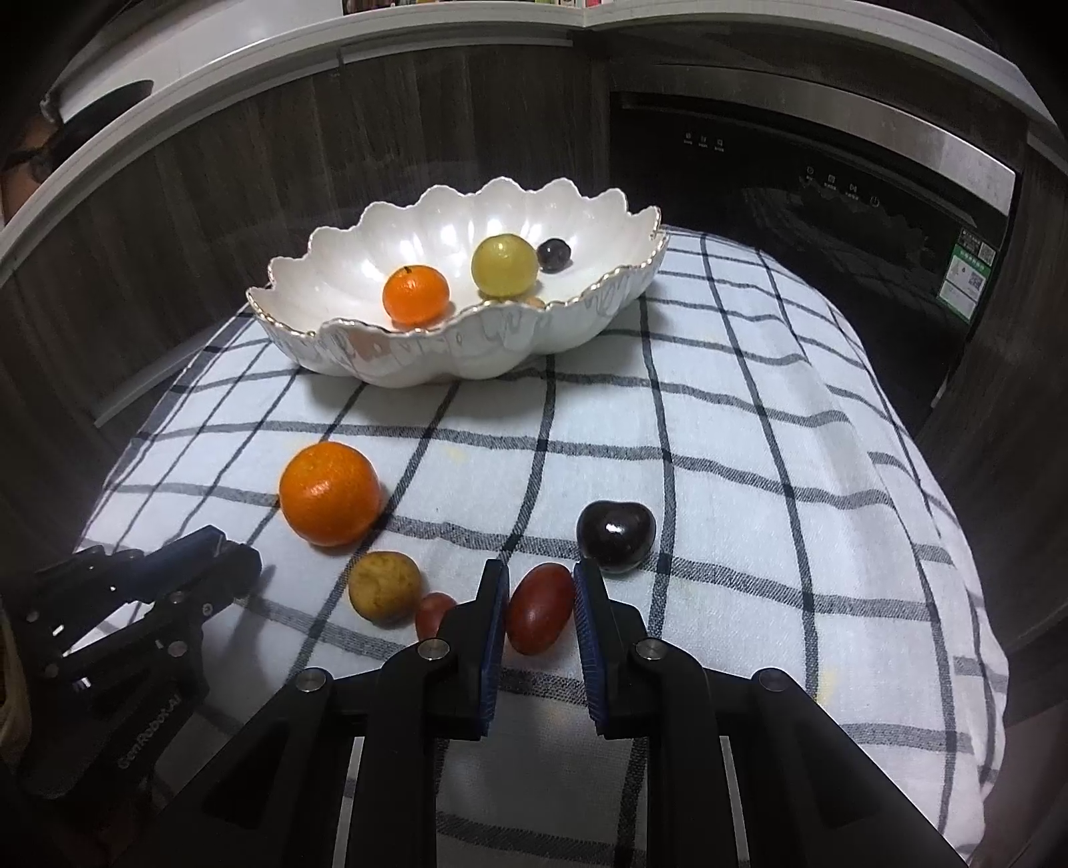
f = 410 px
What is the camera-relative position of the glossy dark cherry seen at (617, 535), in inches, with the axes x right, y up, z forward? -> [1.1, -1.0, 5.4]
